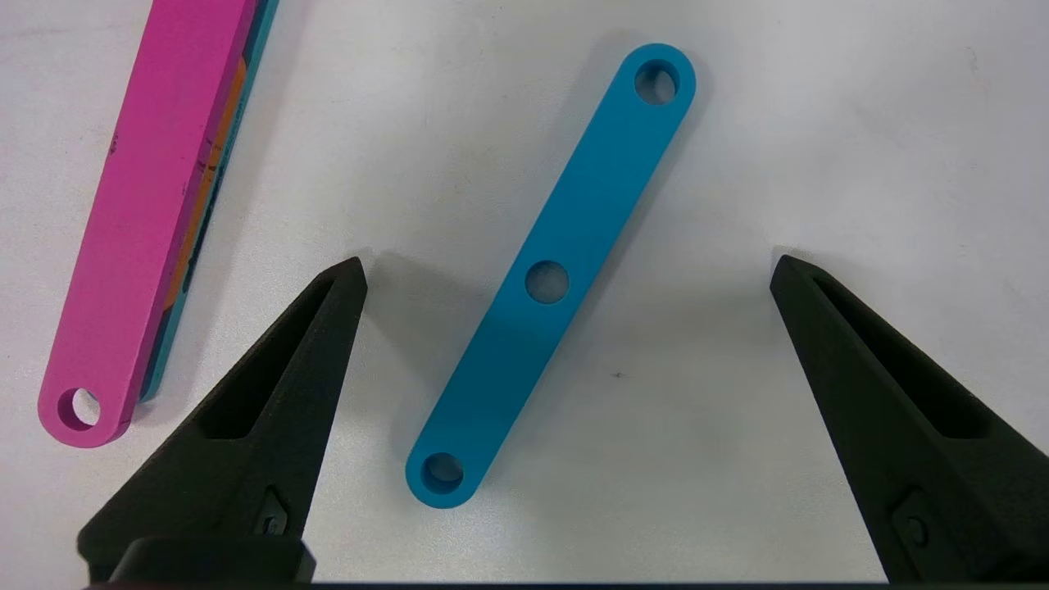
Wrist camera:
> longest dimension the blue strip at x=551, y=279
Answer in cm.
About 11.8 centimeters.
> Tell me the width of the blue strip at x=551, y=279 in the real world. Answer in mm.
It's about 18 millimeters across.
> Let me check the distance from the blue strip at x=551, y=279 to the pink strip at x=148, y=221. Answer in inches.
Best guess: 3.5 inches.
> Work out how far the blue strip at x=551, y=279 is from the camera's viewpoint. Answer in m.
The blue strip at x=551, y=279 sits about 0.126 meters away.
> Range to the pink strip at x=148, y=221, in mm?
Close to 116 millimeters.
